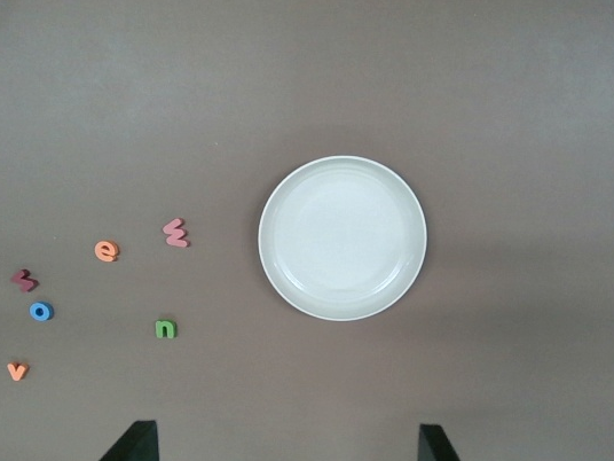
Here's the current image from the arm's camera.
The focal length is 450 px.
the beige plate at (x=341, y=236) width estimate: 20.1 centimeters.
